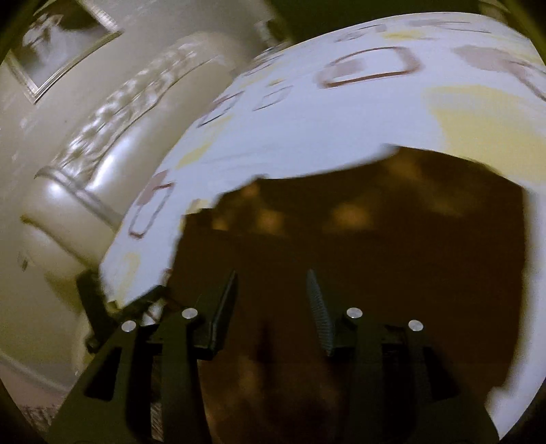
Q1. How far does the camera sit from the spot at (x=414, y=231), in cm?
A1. 14.1

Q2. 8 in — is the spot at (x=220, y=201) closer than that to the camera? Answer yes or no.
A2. no

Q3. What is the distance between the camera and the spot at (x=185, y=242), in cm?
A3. 32.6

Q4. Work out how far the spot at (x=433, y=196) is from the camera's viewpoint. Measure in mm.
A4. 142

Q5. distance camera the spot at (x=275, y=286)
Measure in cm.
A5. 19.0

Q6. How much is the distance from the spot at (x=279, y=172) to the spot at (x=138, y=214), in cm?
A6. 62.1

